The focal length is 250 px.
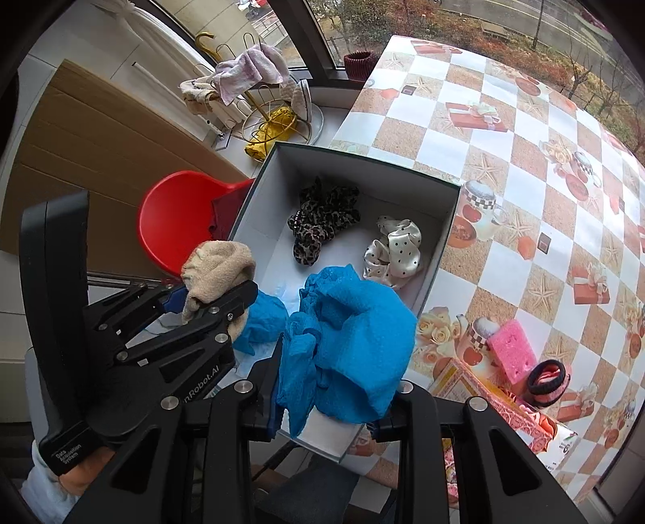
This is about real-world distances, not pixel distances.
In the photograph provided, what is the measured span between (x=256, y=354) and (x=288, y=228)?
0.173 m

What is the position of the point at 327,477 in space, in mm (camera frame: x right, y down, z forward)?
(4, 362, 338)

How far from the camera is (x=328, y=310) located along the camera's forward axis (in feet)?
0.321

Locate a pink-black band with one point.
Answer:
(547, 382)

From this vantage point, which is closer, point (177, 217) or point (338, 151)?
point (338, 151)

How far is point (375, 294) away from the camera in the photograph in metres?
0.089

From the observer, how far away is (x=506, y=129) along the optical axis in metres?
0.252

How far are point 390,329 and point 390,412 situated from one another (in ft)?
0.093

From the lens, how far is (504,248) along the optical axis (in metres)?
0.250

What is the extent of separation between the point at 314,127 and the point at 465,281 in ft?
3.297

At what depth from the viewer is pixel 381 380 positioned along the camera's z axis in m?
0.065

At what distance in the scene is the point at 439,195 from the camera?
21.9cm

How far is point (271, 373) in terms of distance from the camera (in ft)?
0.287

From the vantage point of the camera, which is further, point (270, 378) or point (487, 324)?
point (487, 324)

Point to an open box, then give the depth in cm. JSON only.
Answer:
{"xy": [447, 225], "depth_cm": 20.3}

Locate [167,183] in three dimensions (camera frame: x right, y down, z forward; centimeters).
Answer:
(-42.1, -24.7, 53.3)

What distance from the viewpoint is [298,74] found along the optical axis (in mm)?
837

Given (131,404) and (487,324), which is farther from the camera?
(487,324)

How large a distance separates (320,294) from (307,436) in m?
0.194
